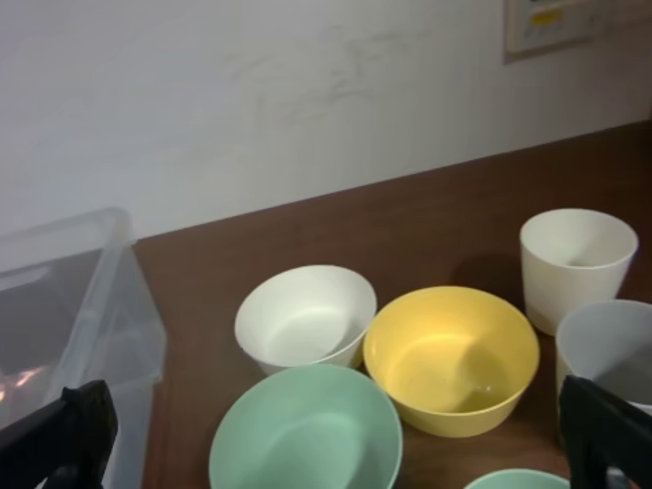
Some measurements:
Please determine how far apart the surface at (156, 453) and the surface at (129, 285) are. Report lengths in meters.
0.134
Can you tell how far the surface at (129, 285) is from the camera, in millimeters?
370
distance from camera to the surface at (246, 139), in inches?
22.5
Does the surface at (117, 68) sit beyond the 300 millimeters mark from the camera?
yes
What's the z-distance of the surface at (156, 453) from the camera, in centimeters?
33.8
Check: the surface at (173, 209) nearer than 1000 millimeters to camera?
yes
